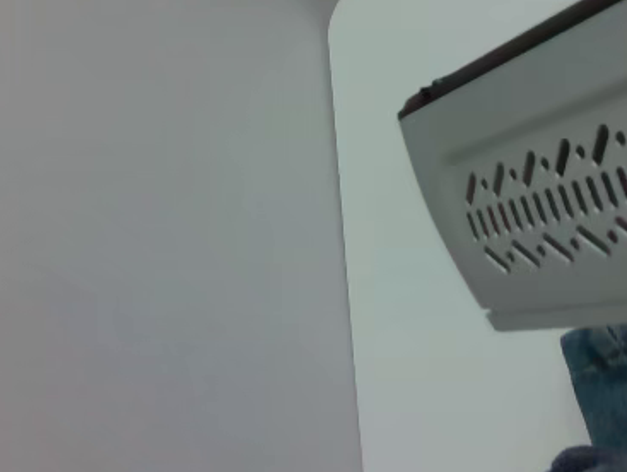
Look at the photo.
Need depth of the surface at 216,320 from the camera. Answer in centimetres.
about 37.9 cm
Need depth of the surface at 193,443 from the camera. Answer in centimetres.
about 36.0 cm
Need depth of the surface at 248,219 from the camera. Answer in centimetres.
about 40.2 cm
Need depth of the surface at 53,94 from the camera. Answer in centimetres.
about 36.3 cm
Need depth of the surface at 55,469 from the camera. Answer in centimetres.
about 32.8 cm
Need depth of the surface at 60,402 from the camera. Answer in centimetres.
about 33.5 cm
